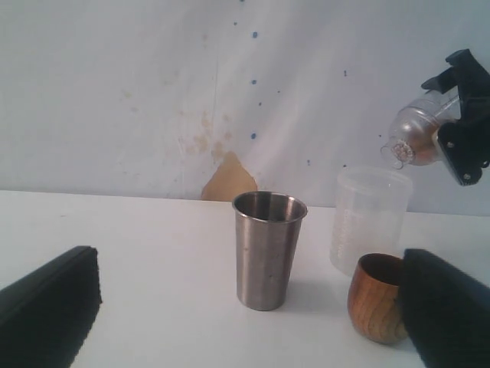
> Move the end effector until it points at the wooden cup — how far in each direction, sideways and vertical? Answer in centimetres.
13.3 cm right and 19.2 cm down
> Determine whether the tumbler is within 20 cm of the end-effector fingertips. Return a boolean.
false
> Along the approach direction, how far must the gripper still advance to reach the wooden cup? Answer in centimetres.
21.6 cm
